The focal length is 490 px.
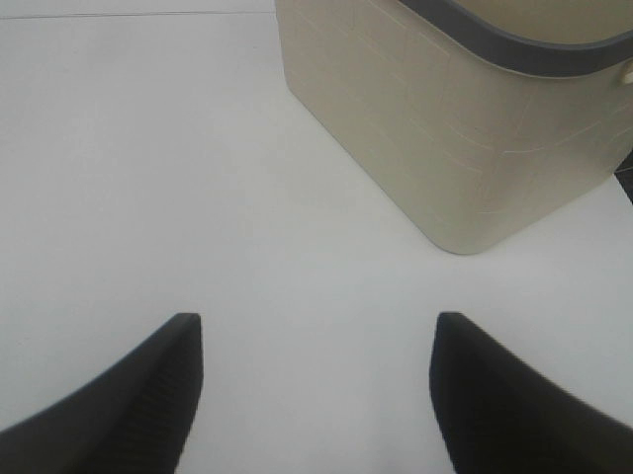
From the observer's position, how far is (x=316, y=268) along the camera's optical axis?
0.417 m

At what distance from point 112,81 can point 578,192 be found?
0.520 m

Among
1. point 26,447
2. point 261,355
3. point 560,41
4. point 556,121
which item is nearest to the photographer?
point 26,447

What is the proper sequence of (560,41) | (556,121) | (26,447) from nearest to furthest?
(26,447)
(556,121)
(560,41)

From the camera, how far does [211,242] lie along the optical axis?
0.435 m

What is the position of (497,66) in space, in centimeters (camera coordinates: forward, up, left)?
(26.9, 8.3, -9.8)

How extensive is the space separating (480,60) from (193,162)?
0.313 metres

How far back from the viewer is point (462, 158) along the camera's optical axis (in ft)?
1.101

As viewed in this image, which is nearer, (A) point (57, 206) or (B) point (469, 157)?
(B) point (469, 157)

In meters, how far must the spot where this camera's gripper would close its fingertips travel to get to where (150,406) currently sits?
0.045

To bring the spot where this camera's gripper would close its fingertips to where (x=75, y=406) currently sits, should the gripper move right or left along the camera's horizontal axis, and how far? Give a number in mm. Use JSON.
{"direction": "left", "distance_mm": 37}

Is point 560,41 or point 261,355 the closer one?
point 261,355

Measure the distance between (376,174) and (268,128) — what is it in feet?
0.457

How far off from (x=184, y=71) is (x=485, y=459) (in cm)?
59.6

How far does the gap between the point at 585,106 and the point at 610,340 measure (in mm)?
184

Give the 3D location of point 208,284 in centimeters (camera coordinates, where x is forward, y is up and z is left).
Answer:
(40.6, -5.3, 8.9)

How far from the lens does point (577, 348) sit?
0.372 m

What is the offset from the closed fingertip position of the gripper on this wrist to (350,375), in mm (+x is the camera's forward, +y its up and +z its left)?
(237, -81, -24)

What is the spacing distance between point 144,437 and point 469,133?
28.2 centimetres

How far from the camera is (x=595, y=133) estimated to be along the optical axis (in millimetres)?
355

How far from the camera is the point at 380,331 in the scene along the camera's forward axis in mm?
380

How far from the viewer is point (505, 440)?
3.22 inches

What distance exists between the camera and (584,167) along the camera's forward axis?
1.317 feet

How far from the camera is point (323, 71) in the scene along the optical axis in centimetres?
47.3

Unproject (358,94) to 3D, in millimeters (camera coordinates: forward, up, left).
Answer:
(428, 109, -36)

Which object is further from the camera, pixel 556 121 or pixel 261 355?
pixel 261 355

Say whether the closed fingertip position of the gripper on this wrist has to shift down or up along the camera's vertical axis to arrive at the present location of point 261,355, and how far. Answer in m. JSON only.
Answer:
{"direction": "down", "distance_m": 0.070}
